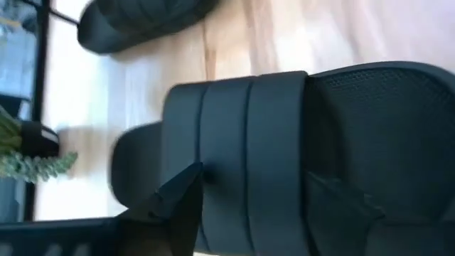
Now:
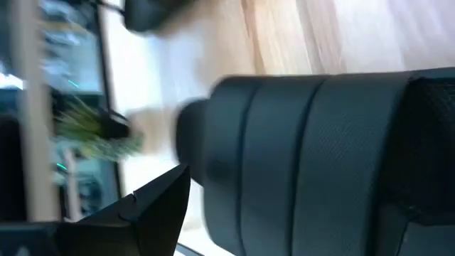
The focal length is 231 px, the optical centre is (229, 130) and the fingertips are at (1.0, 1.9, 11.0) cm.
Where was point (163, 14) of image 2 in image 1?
[123, 41]
